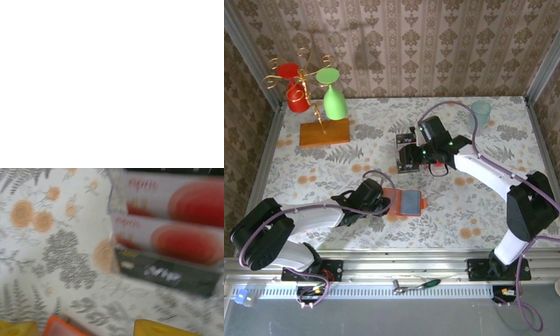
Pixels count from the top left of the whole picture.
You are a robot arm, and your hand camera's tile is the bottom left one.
The horizontal offset in the image from the tool tip to the card holder located at (x=117, y=197) is 2.7 cm to the right.
Distance from the fingertips to the credit cards located at (x=182, y=204): 10.9 cm.
Seen from the camera, the card holder located at (x=117, y=197) lies at a depth of 17.3 cm.
